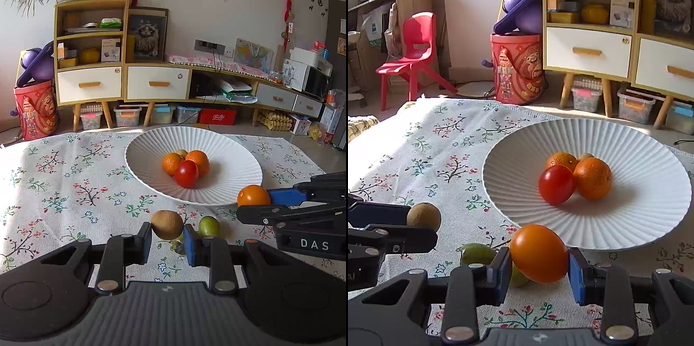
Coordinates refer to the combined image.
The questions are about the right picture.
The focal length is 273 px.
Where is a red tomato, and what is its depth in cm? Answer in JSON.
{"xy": [557, 185], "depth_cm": 24.8}
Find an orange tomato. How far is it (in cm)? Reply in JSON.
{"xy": [538, 252], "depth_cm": 13.0}
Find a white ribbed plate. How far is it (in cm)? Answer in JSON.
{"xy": [650, 161], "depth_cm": 28.9}
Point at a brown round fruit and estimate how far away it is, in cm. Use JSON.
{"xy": [424, 215], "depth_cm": 17.2}
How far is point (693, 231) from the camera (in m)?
0.250
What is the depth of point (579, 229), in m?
0.226
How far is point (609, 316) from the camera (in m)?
0.063
